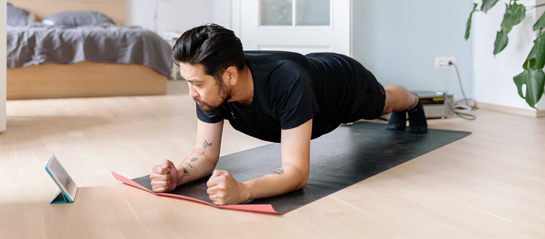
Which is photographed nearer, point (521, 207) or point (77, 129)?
point (521, 207)

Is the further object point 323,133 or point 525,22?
point 525,22

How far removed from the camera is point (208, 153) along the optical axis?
6.68 feet

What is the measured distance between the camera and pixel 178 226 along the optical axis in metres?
1.53

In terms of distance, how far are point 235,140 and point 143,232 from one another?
152 centimetres

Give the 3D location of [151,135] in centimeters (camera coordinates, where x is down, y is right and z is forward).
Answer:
(9, -67, 312)

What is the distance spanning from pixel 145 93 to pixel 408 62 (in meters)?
2.64

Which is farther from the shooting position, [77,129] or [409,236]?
[77,129]

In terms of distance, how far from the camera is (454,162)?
239 cm

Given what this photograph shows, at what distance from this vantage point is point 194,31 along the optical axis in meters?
1.67

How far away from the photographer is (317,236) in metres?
1.45

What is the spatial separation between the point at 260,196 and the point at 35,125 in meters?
2.31

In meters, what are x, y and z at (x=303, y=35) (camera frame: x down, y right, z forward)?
(-0.58, 0.22, 3.88)

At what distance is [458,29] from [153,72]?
2914mm

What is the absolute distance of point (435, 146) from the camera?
274 centimetres

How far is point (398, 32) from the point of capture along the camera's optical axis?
416cm

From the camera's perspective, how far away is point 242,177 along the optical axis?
2092 millimetres

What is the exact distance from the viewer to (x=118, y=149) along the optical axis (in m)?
2.71

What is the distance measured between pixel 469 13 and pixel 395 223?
10.1 ft

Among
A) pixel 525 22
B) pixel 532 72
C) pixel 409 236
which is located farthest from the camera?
pixel 525 22

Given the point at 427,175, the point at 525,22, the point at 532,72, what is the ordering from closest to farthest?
the point at 427,175 < the point at 532,72 < the point at 525,22

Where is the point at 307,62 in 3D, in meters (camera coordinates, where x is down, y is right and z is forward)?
(-0.20, 0.12, 1.96)

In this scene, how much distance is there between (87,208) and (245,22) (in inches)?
102
